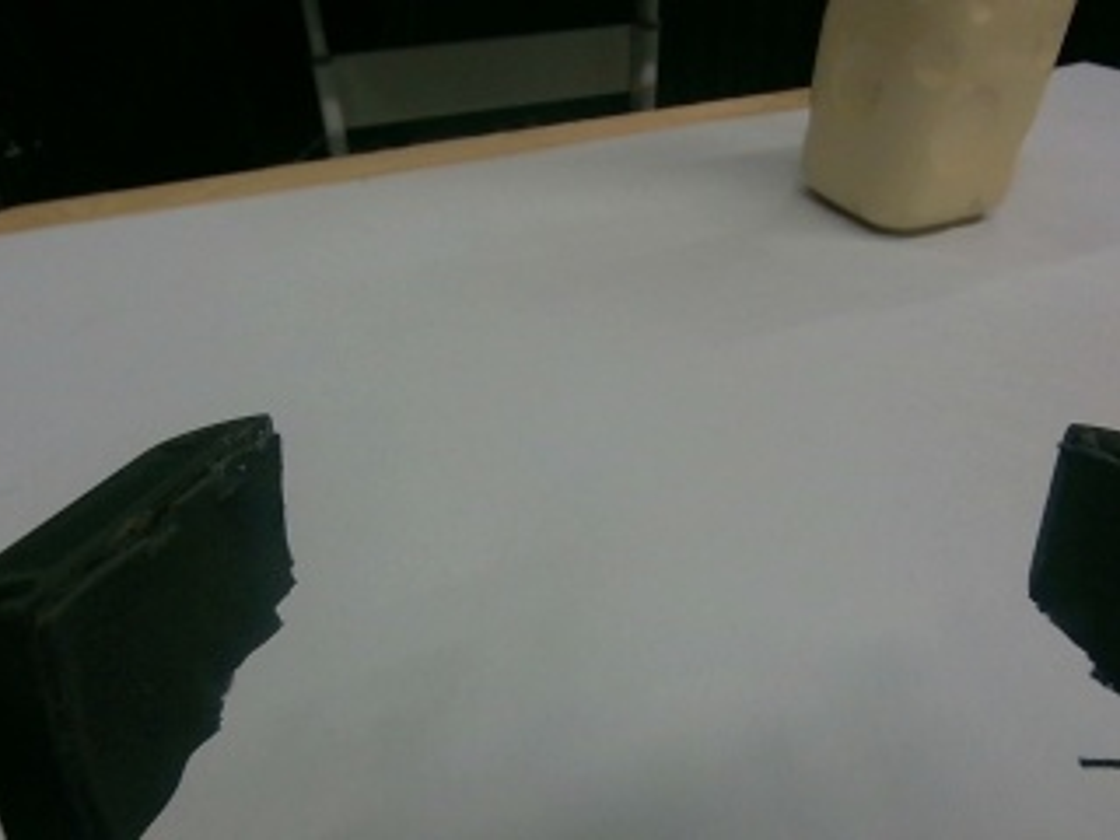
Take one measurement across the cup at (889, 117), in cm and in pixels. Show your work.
True span ≈ 9.8 cm
Edges: (810, 117), (1034, 117)
Apparent span = 1034 - 810 = 224 px
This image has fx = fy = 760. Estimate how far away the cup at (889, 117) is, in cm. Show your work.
Distance from the camera = focal length × true span / apparent span = 760 × 9.8 / 224 = 33.3 cm
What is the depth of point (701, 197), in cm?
39.7
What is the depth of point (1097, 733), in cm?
16.5
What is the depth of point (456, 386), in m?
0.26
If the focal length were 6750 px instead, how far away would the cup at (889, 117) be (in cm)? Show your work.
Distance from the camera = focal length × true span / apparent span = 6750 × 9.8 / 224 = 295.3 cm
